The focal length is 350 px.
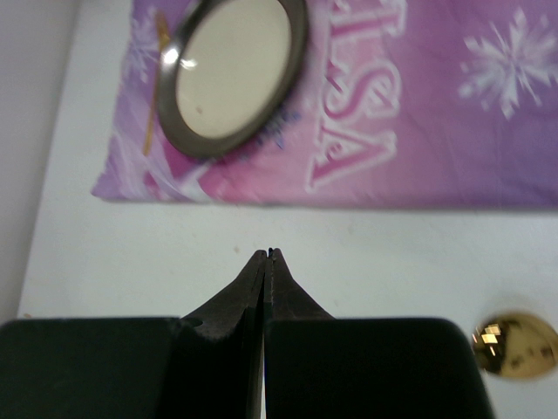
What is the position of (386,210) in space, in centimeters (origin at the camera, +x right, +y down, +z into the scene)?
(8.7, -0.1, 28.2)

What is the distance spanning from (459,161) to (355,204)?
3.32 inches

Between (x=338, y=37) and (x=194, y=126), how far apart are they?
0.628 feet

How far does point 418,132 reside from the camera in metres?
0.27

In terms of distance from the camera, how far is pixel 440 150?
255 mm

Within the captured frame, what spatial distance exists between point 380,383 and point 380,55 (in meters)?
0.32

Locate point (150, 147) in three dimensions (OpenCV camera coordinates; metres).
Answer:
(-0.180, -0.090, 0.474)

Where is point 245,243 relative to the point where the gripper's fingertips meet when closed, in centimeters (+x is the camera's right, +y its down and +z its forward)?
(-3.2, 1.3, 21.1)

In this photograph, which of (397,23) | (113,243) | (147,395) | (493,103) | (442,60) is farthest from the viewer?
(113,243)

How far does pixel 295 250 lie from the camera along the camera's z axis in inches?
12.78

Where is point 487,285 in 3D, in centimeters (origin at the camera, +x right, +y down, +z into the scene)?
(14.2, 5.0, 23.4)

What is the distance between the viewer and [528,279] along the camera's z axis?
22.2 centimetres

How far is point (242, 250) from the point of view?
14.21 inches

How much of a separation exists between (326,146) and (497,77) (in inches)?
5.42

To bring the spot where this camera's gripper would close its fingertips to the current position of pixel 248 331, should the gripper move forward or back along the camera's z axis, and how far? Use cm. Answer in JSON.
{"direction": "back", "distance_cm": 11.0}

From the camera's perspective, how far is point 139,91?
51.2 cm

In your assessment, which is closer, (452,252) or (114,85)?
(452,252)

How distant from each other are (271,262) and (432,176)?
17.9cm

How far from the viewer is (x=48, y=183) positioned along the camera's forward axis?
2.156ft

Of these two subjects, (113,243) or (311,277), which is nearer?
(311,277)

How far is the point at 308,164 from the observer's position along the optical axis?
12.49 inches

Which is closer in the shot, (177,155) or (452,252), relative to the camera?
(452,252)

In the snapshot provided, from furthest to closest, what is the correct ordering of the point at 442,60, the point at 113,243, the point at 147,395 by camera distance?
the point at 113,243 > the point at 442,60 > the point at 147,395

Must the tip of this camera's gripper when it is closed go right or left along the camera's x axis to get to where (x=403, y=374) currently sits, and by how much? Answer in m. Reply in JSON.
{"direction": "right", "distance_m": 0.016}

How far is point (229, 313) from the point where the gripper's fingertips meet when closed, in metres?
0.07

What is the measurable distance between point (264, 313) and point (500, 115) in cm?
23.9

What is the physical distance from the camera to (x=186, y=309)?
395mm
